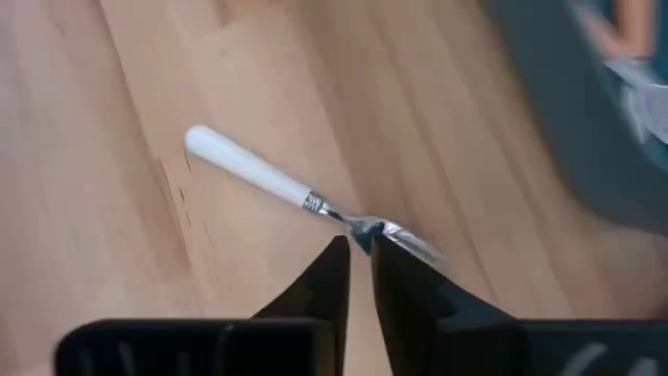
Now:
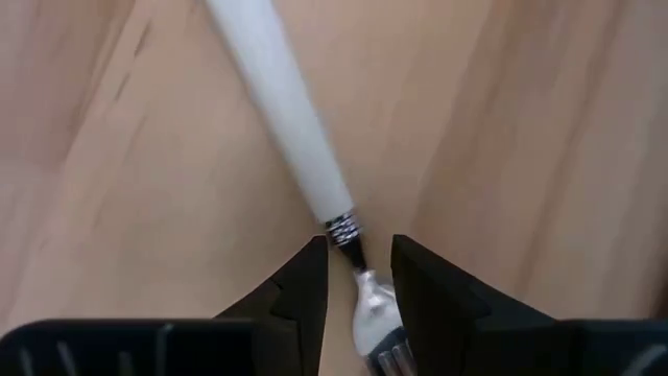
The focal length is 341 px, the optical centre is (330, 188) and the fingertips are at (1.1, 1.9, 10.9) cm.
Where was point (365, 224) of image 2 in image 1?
[326, 196]
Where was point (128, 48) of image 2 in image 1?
[179, 201]
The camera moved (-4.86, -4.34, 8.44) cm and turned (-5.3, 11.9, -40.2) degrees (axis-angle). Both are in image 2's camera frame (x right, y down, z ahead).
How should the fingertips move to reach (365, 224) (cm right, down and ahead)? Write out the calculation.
Same point in image 1: (326, 196)
Lens distortion: small
Without the rotation = (326, 196) rotated by (5.3, -11.9, 40.2) degrees = (266, 138)
Disparity in x = 266 - 365 = -99 px
Pixels from centre = 266 - 330 = -64 px
Depth = (focal length × move right - pixels from centre × move ahead) / disparity = (341 × (-4.86) - (-64) × 8.44) / (-99) = (-1657.26 - (-540.16)) / (-99) = -1117.1 / (-99) = 11.3 cm
Right of the camera = (x - centre x) × depth / focal length = (365 - 330) × 11.3 / 341 = 1.2 cm
Down from the camera = (y - centre y) × depth / focal length = (224 - 188) × 11.3 / 341 = 1.2 cm
Offset = (right, down, depth) - fingertips = (1.2, 1.2, 11.3) - (1.1, 1.9, 10.9) = (0.1, -0.7, 0.4) cm
Between the fingers? maybe
